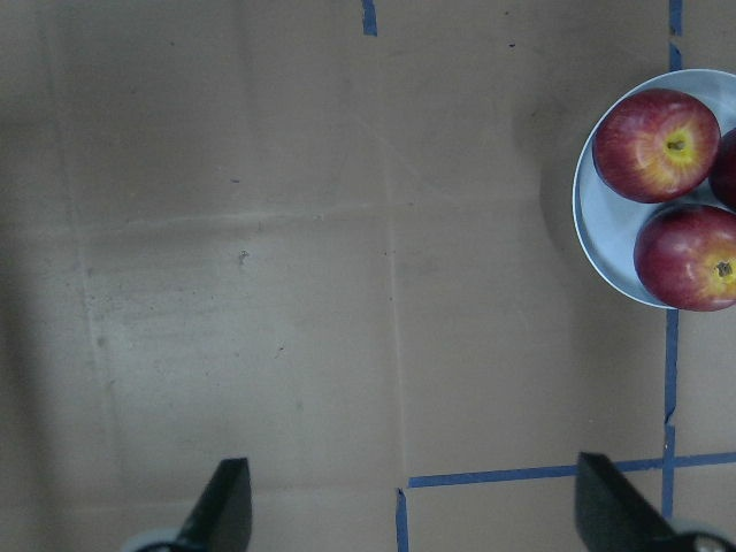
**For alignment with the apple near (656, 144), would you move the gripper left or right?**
For alignment with the apple near (656, 144), the direction of travel is right.

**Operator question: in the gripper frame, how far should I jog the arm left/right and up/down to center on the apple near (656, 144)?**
In the end effector's frame, pointing the fingers straight at the apple near (656, 144) calls for a shift of 17.8 cm to the right and 12.3 cm up.

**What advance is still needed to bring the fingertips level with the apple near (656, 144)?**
The remaining forward travel before the fingers are even with the apple near (656, 144) is 21.1 cm.

